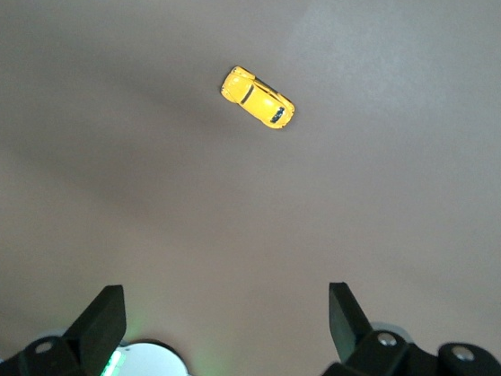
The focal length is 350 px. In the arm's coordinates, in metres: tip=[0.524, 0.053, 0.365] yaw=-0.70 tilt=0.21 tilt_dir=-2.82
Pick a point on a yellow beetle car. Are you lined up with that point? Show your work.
Yellow beetle car: pixel (243, 89)
Going straight down, the gripper lands at: (268, 129)
Offset right in the picture ~ -0.032 m
Offset up in the picture ~ 0.062 m
Picture right, in the arm's axes = (cos(yaw), sin(yaw)) = (cos(-0.70), sin(-0.70)) = (0.765, -0.644)
Picture up, in the arm's axes = (-sin(yaw), cos(yaw)) = (0.644, 0.765)
Move = offset right * picture right + offset up * picture up = -0.032 * (0.765, -0.644) + 0.062 * (0.644, 0.765) = (0.015, 0.068) m
Goal = tip + move = (0.524, 0.053) + (0.015, 0.068) = (0.539, 0.121) m
Length of the move = sqrt(0.015**2 + 0.068**2) = 0.070 m
Lined up (within 0.02 m)? 0.070 >= 0.02, so no
